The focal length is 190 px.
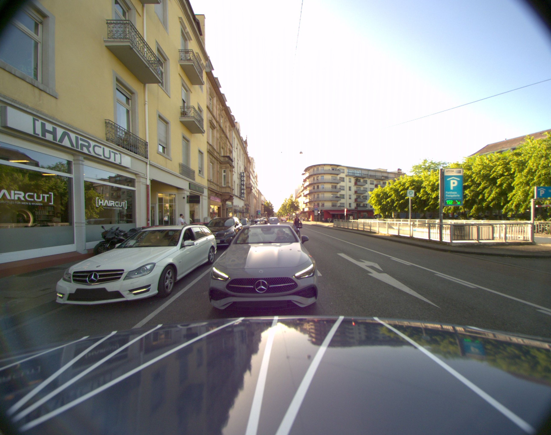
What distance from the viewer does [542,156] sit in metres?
13.6

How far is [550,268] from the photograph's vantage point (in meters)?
6.25

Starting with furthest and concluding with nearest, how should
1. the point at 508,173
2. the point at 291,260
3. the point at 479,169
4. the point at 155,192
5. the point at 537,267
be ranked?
the point at 479,169
the point at 508,173
the point at 155,192
the point at 537,267
the point at 291,260

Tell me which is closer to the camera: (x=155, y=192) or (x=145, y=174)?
(x=145, y=174)

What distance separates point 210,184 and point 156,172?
9.22m

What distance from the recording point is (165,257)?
4.23 metres

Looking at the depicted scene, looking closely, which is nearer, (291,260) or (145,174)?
(291,260)

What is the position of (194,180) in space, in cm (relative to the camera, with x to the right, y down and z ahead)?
(-664, -313, 1563)

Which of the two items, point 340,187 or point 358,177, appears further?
point 358,177

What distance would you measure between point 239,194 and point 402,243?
1131 inches

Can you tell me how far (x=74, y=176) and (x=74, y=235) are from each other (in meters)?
2.02

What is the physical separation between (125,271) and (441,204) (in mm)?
13431

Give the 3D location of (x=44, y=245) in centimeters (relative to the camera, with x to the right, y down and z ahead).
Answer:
(-697, 77, 581)

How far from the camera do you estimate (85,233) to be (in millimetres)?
7118

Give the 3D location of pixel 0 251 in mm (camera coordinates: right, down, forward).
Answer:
(-6974, 805, 4895)

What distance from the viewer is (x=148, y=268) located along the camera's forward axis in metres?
3.71

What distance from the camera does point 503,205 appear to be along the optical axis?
16481 millimetres

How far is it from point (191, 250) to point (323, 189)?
5825cm

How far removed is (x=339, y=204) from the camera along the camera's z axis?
206 ft

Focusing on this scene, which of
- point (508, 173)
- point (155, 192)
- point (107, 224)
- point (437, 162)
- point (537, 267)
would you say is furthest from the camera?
point (437, 162)

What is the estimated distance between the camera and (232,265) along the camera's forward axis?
3.35 metres

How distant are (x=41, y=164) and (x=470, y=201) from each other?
30975 mm

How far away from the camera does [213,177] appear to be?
2129 cm
